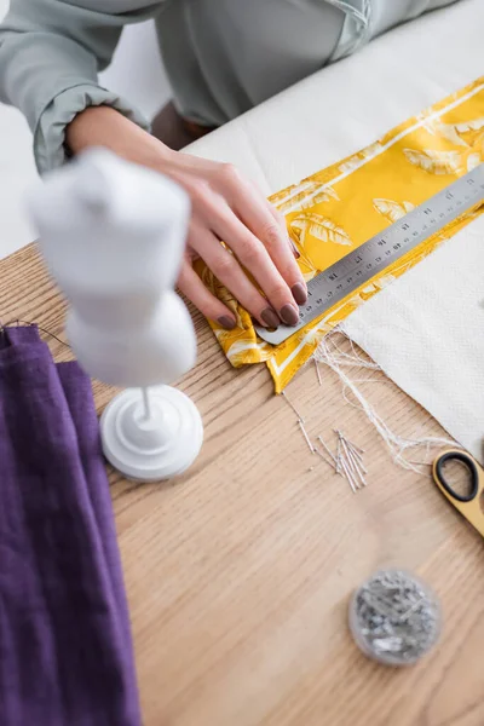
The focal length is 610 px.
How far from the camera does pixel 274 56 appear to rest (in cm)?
79

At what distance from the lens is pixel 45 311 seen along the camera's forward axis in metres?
0.54

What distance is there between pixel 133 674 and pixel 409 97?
676 millimetres

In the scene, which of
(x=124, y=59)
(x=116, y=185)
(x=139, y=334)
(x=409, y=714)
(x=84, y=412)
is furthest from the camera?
(x=124, y=59)

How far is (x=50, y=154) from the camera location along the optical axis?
617mm

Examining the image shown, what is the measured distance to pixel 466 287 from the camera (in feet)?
1.94

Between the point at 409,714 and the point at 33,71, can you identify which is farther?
the point at 33,71

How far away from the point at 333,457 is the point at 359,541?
0.07 metres

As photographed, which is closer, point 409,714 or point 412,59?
point 409,714

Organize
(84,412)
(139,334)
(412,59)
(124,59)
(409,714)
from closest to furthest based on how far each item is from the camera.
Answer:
(139,334) < (409,714) < (84,412) < (412,59) < (124,59)

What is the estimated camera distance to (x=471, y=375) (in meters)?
0.54

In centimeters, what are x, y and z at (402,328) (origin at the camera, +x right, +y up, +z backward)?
(15, 3, -56)

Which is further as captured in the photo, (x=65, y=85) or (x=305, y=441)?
(x=65, y=85)

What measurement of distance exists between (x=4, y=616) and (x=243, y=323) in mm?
290

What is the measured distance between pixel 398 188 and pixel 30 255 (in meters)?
0.38

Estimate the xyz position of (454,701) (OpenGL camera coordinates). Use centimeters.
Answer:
(14, -22, -40)

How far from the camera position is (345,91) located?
731 mm

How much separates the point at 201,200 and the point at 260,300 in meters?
0.10

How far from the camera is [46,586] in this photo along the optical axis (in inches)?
16.0

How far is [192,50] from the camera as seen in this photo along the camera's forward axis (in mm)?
869

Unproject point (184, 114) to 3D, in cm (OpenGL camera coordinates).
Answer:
(-9, 38, -93)

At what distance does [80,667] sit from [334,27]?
719mm

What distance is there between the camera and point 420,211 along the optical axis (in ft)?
2.10
